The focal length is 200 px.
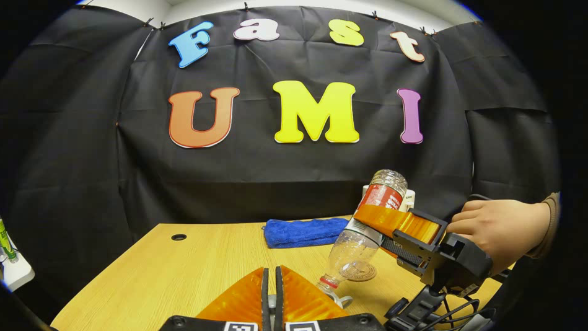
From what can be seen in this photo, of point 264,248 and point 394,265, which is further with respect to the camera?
point 264,248

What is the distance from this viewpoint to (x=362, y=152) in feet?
2.413

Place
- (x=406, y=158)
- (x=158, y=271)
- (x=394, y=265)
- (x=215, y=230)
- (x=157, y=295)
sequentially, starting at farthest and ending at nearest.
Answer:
1. (x=406, y=158)
2. (x=215, y=230)
3. (x=394, y=265)
4. (x=158, y=271)
5. (x=157, y=295)

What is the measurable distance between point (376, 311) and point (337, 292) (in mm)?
92

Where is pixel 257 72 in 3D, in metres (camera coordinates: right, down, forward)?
(-0.138, -0.441, 0.726)

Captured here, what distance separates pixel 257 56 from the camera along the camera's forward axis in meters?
0.725

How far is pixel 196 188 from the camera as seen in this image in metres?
0.667

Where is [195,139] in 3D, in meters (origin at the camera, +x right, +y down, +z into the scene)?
(-0.365, -0.118, 0.674)

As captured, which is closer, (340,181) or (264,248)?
(264,248)

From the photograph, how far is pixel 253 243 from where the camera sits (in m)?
0.515

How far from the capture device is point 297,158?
713mm

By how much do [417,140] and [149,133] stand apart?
1130 millimetres

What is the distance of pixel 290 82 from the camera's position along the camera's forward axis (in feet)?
2.381

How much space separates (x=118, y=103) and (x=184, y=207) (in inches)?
25.07

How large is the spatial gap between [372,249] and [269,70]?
784 millimetres

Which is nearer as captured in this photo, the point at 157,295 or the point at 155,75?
the point at 157,295

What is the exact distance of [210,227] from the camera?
2.032ft

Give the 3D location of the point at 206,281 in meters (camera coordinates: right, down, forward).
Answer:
(-0.171, 0.260, 0.303)

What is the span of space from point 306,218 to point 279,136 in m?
0.362

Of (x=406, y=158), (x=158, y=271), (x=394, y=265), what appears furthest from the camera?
(x=406, y=158)

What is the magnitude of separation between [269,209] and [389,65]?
922 millimetres

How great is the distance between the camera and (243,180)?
68.4cm

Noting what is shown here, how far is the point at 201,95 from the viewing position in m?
0.704
